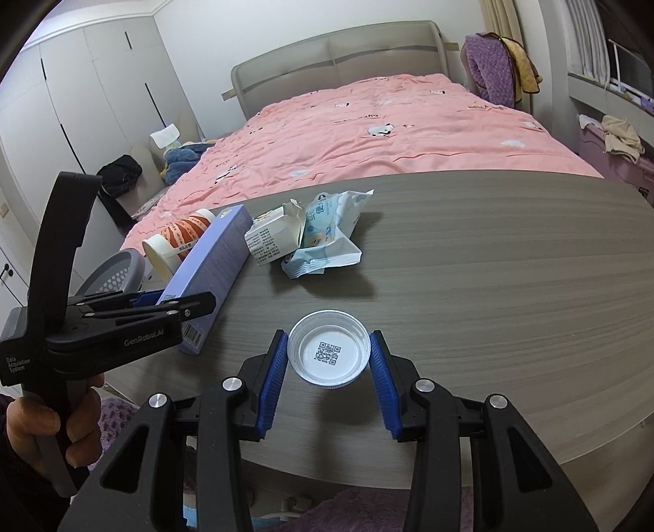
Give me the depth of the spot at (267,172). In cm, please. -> About 68.1cm from the camera.
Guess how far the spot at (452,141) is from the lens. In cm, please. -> 53.6cm from the camera.
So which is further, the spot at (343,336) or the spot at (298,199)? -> The more distant is the spot at (298,199).
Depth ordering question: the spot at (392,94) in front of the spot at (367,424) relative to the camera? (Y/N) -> N
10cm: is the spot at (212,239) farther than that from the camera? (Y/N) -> Y
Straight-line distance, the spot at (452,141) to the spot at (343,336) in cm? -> Roughly 62.5cm.
